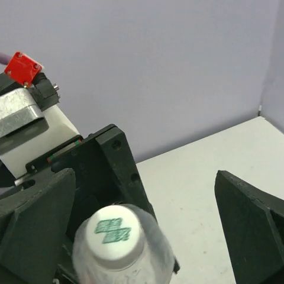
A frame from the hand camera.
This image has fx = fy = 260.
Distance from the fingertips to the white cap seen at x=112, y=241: 41 millimeters.
